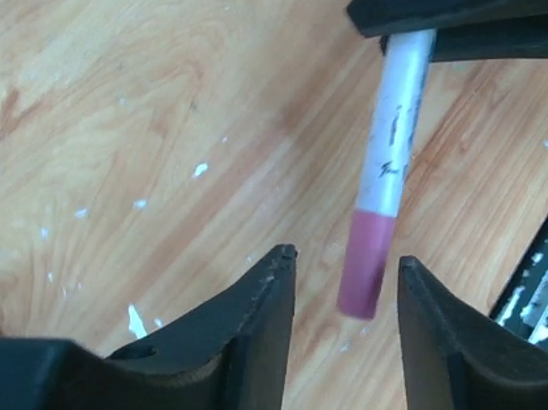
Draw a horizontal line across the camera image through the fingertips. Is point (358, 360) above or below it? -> below
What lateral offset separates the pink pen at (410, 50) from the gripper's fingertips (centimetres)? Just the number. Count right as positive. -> 1.8
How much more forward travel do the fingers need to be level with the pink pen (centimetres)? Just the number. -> 4.4
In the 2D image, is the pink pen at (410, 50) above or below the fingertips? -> above
